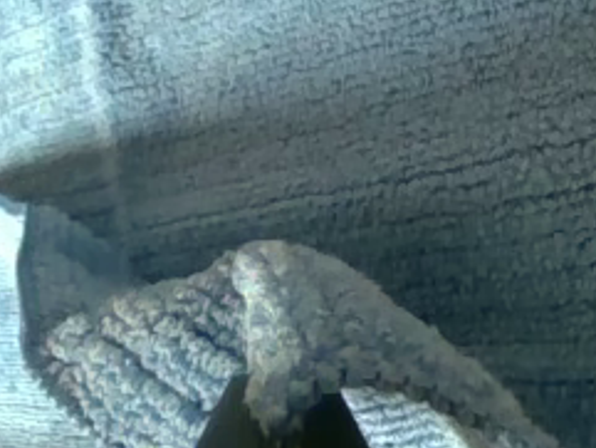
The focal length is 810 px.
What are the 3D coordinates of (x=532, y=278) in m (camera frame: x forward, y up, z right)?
(0.151, -0.010, 0.043)

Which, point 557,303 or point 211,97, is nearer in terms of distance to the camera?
point 557,303

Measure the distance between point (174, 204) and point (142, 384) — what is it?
63 mm

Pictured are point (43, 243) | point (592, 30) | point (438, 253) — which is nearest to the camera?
point (592, 30)

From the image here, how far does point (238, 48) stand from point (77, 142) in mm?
65

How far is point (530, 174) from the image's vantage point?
0.147m

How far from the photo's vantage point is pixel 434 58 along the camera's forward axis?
0.510 ft

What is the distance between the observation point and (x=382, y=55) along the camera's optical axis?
16.3 centimetres

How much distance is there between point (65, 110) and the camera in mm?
226

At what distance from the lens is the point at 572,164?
5.58 inches

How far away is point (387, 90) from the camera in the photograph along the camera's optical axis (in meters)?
0.163

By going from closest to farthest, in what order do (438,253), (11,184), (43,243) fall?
(438,253), (43,243), (11,184)

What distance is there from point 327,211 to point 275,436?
100mm

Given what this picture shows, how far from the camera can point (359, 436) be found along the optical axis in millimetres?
78

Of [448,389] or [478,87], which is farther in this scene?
[478,87]

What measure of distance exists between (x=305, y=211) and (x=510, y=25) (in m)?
0.061

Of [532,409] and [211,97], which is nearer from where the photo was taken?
[532,409]

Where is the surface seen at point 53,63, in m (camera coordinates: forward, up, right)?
(0.228, 0.047, -0.071)

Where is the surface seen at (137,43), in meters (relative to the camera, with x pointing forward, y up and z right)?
(0.205, 0.047, -0.042)

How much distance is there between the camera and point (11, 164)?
0.812ft

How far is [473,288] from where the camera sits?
0.518 ft

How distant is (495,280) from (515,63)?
41 mm
